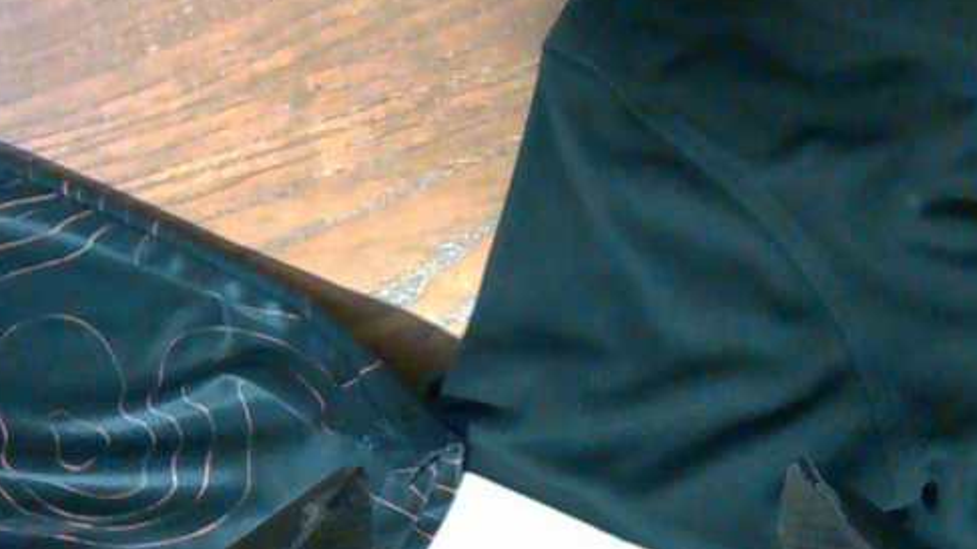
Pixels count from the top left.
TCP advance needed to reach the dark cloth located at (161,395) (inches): 5.5
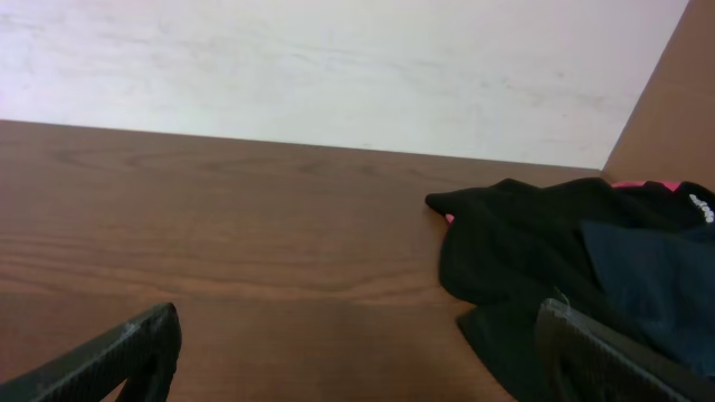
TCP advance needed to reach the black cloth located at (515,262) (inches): 9.3
